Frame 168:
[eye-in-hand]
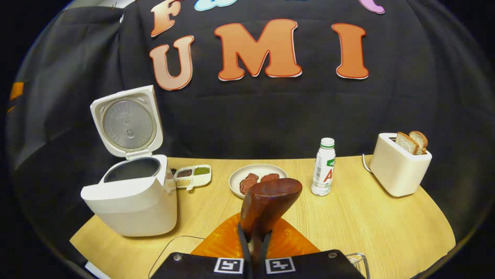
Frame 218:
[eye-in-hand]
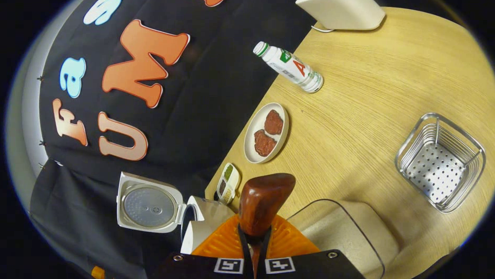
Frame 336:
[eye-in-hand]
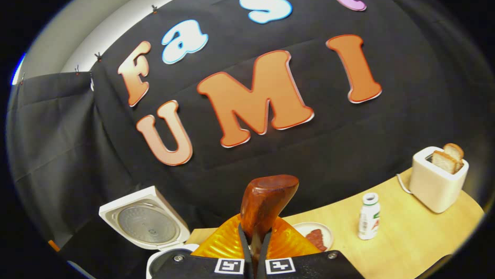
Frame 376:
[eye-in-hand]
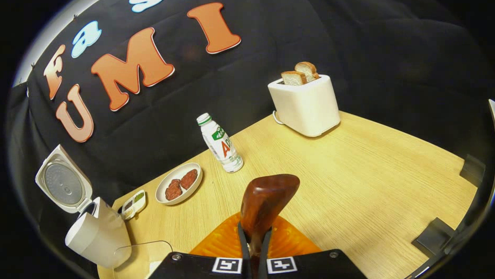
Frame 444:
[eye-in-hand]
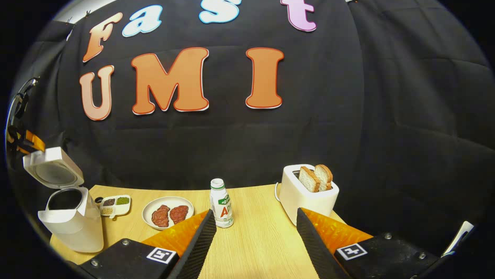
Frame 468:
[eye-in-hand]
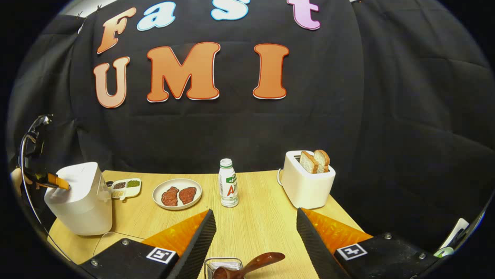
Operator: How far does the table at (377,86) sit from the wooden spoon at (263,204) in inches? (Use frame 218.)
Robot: ~13.1 inches.
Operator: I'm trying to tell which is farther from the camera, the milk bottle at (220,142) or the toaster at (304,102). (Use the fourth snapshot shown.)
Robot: The milk bottle.
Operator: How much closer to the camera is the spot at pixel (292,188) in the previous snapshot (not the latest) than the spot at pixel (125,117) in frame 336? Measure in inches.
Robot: 11.2 inches.
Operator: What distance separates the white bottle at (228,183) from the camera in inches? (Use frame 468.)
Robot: ~19.2 inches.
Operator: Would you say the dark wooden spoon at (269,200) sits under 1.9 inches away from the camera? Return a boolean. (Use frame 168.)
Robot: False
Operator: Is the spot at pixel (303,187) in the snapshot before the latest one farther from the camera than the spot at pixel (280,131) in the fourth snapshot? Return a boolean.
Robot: False
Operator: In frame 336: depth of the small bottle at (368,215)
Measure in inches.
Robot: ~11.4 inches.
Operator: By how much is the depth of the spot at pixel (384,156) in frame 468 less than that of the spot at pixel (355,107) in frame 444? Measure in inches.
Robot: 4.8 inches.
